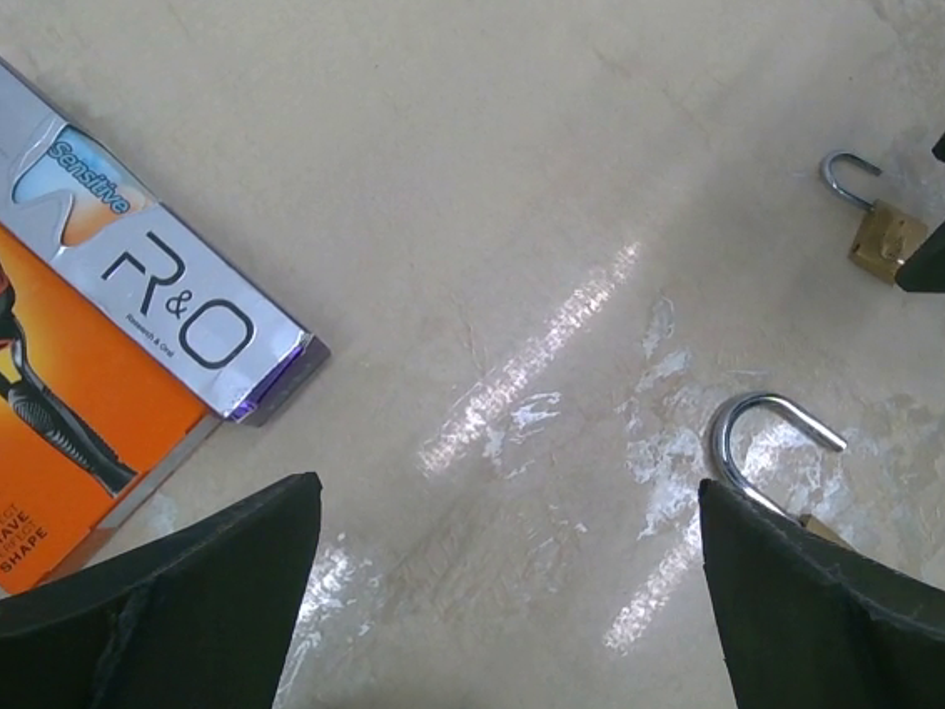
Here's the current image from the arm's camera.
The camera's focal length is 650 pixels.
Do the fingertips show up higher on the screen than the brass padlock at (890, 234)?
no
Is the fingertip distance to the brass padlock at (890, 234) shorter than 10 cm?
no
